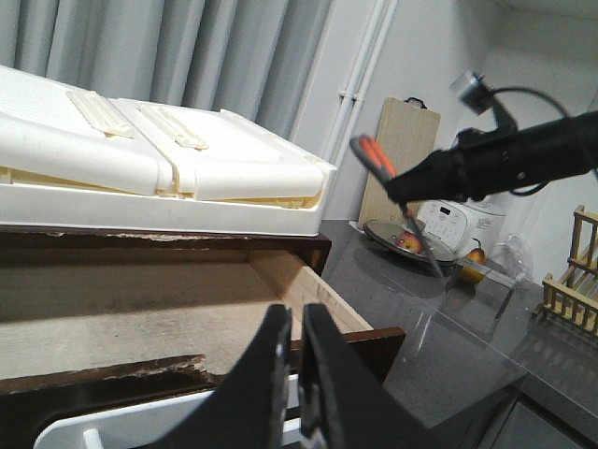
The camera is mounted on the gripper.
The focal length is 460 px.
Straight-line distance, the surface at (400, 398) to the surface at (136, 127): 46.0 cm.
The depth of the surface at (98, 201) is 31.9 cm.
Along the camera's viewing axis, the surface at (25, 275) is 38.0 cm out.
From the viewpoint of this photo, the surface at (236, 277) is 49.7 cm away.
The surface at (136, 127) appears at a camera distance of 40.7 cm.
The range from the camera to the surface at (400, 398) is 59.8 cm.
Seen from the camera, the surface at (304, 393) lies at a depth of 9.9 cm.
